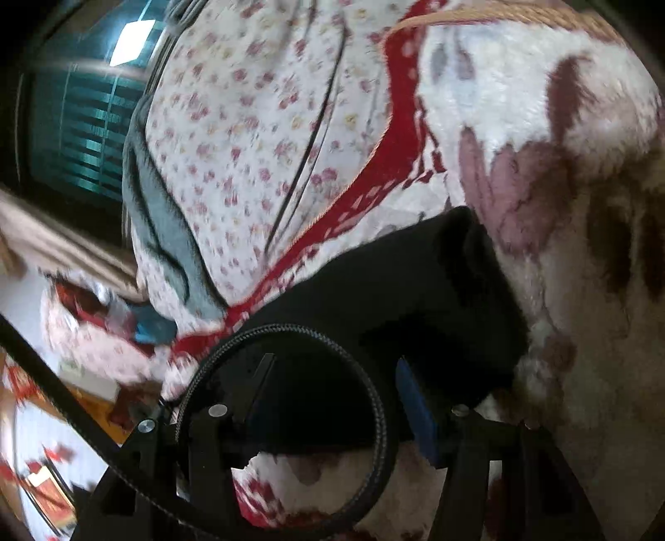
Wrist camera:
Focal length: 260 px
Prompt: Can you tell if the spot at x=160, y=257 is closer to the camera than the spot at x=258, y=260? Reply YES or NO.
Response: NO

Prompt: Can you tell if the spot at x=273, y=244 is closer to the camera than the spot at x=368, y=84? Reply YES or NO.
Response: NO

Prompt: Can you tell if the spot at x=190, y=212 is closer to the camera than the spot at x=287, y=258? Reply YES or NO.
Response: NO

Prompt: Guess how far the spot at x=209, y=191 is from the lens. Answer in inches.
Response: 20.8 inches

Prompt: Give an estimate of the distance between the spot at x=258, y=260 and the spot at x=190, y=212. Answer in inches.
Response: 10.0 inches

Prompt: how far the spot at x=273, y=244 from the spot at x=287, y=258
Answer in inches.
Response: 2.7 inches

